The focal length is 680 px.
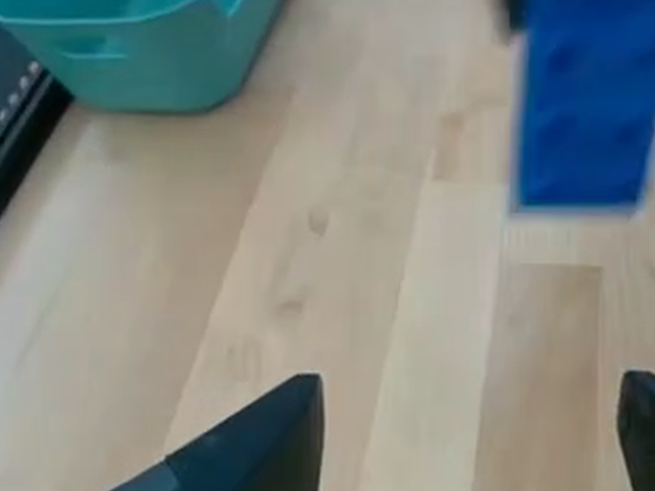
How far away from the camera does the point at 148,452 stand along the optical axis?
12.29 inches

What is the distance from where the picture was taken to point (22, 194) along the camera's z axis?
1.440 ft

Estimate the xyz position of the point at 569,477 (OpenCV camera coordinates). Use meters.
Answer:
(0.095, 0.091, 0.254)

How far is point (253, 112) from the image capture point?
0.431 metres

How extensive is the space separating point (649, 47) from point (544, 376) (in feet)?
0.580

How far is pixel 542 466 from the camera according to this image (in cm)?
26.0

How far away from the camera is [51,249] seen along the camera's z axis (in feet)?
1.330

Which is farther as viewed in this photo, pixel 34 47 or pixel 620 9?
pixel 34 47

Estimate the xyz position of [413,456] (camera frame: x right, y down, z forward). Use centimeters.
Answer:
(3.6, 8.8, 27.7)

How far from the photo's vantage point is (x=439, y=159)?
1.219ft

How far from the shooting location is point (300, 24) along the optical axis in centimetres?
47.4

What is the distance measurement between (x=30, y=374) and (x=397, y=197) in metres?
0.205

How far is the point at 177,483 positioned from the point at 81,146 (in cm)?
41.5

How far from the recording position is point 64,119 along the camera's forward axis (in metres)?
0.473

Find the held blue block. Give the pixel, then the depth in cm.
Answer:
[599, 57], 13.8 cm

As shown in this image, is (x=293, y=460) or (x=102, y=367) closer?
(x=293, y=460)

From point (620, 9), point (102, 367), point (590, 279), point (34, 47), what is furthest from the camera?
point (34, 47)

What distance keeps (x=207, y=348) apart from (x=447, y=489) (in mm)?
137
